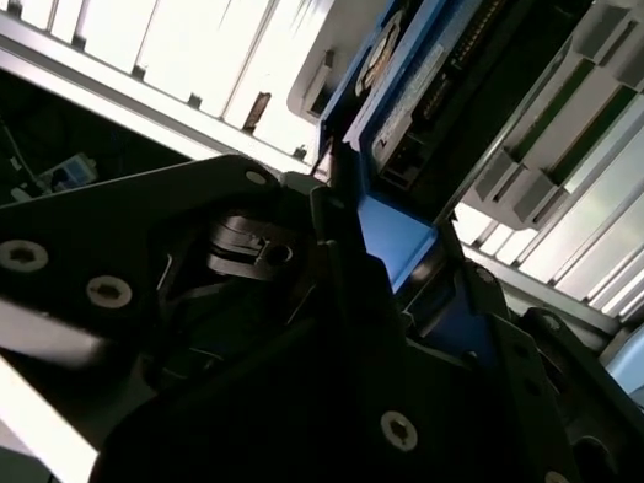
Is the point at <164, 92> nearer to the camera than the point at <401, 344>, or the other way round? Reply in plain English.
In the comparison between the point at <401, 344> and the point at <164, 92>, the closer to the camera is the point at <401, 344>.
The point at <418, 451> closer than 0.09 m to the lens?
Yes
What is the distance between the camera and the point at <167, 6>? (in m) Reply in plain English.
The distance from the camera to the point at <167, 6> is 0.300 m.
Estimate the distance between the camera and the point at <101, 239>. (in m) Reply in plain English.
The photo places the point at <101, 239> at a depth of 0.076 m.
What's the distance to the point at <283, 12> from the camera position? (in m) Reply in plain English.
Looking through the camera, the point at <283, 12> is about 0.300 m away.
